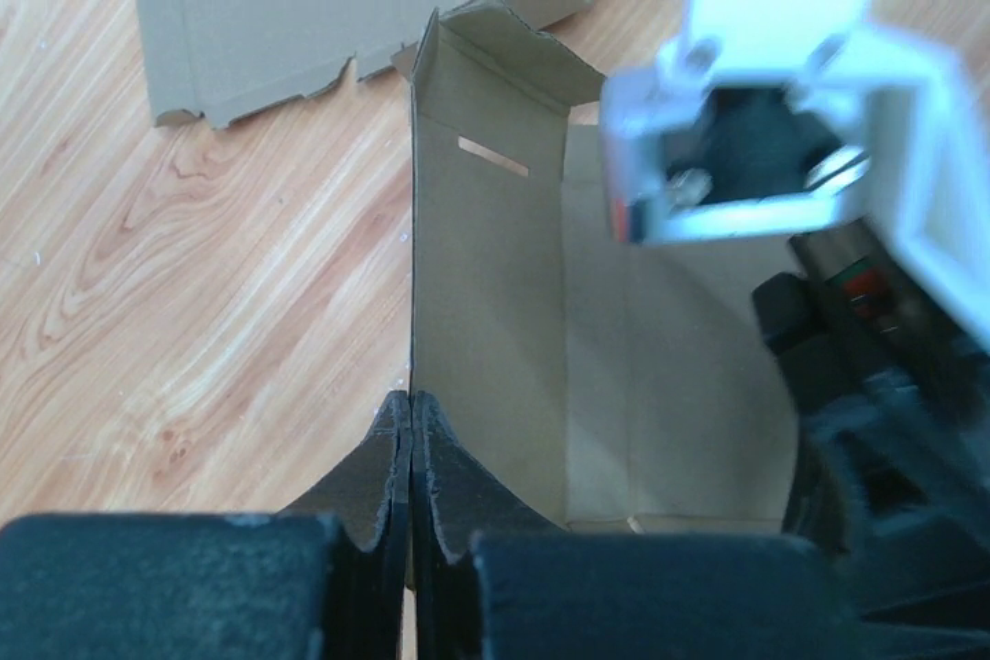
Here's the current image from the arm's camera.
Is the paper box at [590, 358] left or right of the robot hand? -> right
Tell me how much farther the gripper must advance to line up with the paper box at [590, 358]. -> approx. 2.0 inches
